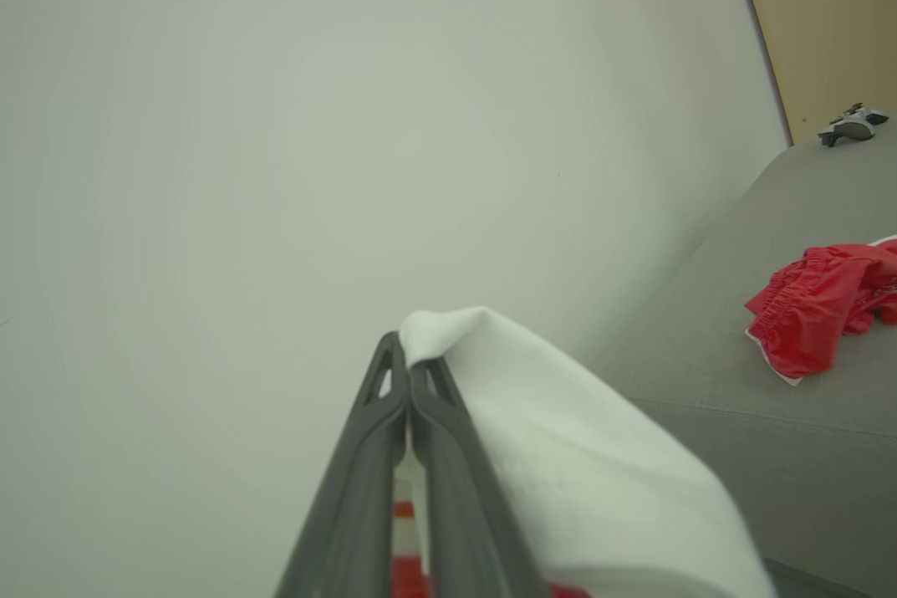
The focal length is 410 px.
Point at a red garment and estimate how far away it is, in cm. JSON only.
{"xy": [851, 283], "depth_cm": 42.4}
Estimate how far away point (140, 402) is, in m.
0.47
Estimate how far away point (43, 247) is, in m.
0.43
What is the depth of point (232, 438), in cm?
51.3
